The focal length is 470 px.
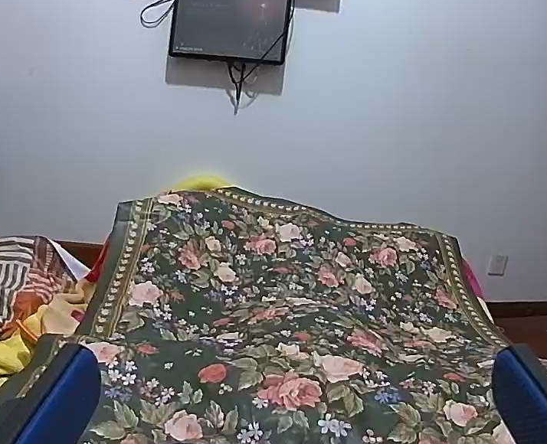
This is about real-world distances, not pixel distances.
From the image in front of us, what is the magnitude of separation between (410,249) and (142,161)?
3.482ft

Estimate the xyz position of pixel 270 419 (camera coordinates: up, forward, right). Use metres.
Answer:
(-0.175, 0.392, -0.004)

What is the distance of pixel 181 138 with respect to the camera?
165.5 centimetres

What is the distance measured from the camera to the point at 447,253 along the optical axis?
102.4cm

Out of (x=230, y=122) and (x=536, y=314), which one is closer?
(x=230, y=122)

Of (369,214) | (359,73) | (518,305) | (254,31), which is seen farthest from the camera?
(518,305)

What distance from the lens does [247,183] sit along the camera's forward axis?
1.721 metres

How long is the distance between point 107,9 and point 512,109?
1.611 metres

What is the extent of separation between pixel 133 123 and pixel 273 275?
103.7 centimetres

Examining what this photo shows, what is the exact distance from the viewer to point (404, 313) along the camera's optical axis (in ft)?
2.769

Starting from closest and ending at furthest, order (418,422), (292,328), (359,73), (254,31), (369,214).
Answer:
(418,422) → (292,328) → (254,31) → (359,73) → (369,214)

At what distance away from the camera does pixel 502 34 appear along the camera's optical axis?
5.288 feet

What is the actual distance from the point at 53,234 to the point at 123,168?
0.403 m

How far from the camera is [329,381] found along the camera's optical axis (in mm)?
454

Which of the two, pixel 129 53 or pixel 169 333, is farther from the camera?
pixel 129 53

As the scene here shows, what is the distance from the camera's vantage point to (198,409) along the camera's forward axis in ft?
1.333

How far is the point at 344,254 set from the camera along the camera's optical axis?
93.9cm

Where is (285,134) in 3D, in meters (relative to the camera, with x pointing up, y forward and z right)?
(0.316, 1.677, 0.042)

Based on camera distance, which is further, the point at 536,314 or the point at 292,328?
the point at 536,314

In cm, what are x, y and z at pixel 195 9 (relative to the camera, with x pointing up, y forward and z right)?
(71.4, 146.0, -26.8)

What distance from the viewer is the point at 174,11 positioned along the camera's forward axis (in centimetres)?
146.8

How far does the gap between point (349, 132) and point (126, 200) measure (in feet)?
2.840

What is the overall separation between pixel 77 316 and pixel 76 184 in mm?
1117
